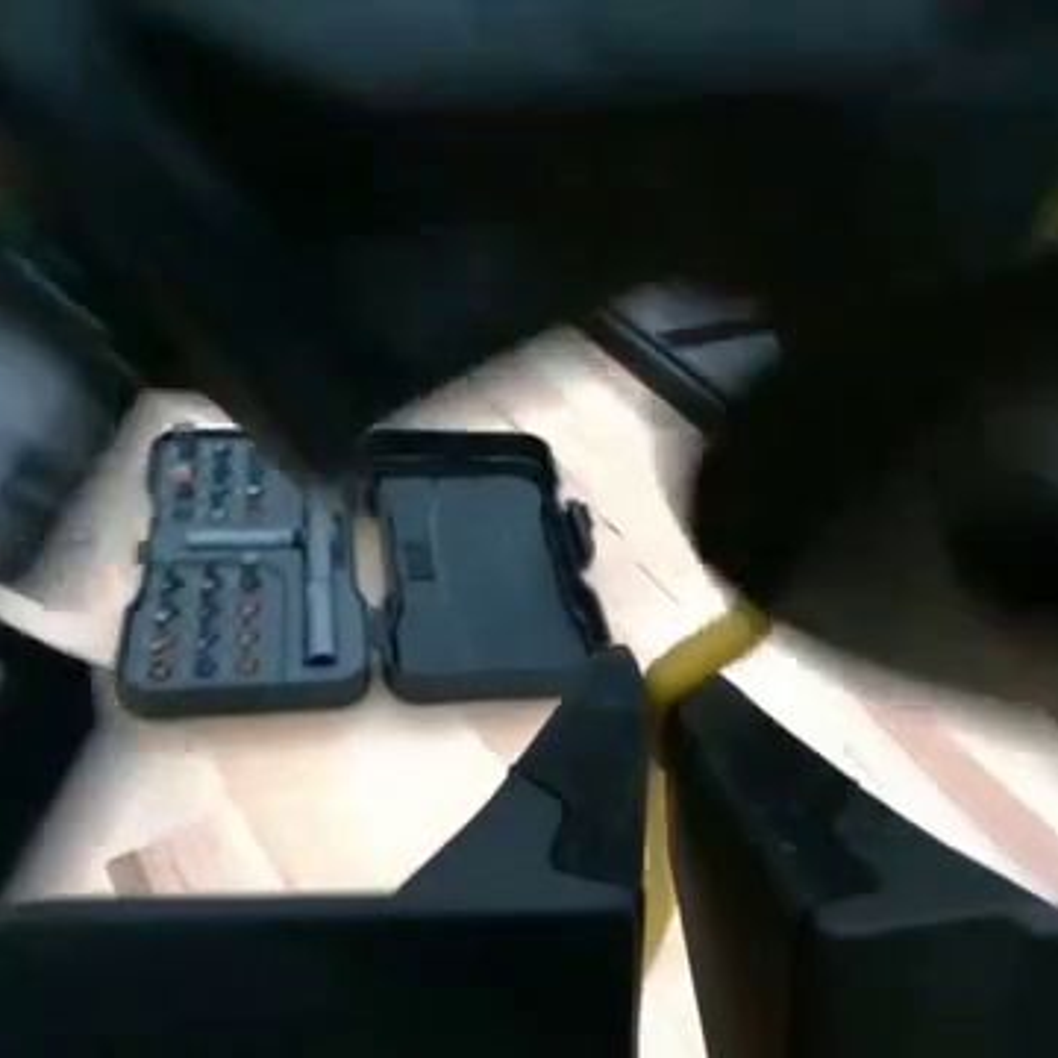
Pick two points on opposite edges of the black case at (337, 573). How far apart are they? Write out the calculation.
Physical size ≈ 18.2 cm
Edges: (142, 573), (583, 573)
Size in pixels = 583 − 142 = 441 px
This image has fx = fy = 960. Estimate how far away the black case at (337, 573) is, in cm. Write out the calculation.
Depth = focal length × physical size ÷ size in pixels = 960 × 18.2 ÷ 441 = 39.6 cm
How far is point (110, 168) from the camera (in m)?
0.072
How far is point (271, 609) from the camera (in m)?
0.372
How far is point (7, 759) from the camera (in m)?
0.089
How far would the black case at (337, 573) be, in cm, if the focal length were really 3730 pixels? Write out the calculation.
Depth = focal length × physical size ÷ size in pixels = 3730 × 18.2 ÷ 441 = 153.9 cm
